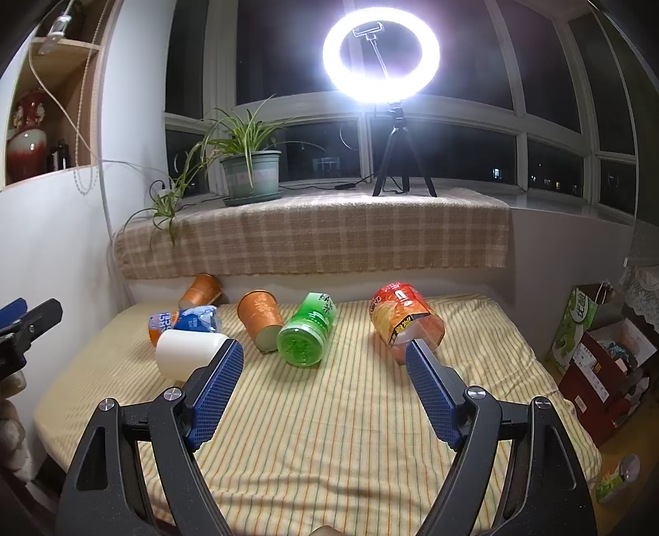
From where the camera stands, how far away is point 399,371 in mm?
307

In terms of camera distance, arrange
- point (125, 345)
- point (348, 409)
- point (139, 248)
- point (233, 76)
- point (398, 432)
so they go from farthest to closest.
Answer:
point (233, 76) → point (139, 248) → point (125, 345) → point (348, 409) → point (398, 432)

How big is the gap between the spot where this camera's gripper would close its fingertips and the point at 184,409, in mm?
79

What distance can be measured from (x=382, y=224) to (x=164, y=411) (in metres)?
0.422

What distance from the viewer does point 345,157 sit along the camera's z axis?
43.71 inches

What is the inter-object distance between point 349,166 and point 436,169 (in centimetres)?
42.7

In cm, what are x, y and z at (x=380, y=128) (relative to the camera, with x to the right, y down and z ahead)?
(25.6, -66.8, 101.0)

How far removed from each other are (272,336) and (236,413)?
4.93 inches

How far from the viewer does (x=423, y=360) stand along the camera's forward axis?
95mm

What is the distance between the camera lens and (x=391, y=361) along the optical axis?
0.326m

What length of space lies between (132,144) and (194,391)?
0.807 m

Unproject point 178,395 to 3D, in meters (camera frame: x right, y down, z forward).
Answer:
(-0.051, 0.042, 0.070)

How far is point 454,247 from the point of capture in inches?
17.04

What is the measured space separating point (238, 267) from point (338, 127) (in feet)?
2.968

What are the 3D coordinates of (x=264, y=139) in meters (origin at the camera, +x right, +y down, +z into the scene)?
(-0.142, -0.318, 0.528)

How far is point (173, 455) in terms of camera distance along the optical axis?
0.150 feet

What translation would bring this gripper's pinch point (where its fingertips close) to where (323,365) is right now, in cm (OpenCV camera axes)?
(-0.3, 8.8, 20.4)

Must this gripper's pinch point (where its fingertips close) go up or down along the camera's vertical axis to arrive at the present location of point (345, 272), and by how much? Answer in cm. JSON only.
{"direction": "up", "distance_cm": 4.0}

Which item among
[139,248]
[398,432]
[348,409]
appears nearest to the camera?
[398,432]

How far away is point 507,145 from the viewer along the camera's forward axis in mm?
964

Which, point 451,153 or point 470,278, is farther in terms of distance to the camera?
point 451,153

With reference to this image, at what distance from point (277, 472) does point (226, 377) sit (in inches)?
6.72

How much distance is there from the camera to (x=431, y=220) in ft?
1.377

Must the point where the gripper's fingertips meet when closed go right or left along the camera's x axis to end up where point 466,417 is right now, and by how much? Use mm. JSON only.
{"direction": "right", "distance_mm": 46}

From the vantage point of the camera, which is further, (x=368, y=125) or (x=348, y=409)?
(x=368, y=125)

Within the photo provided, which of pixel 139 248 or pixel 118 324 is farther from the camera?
pixel 139 248

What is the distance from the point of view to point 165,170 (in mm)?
696
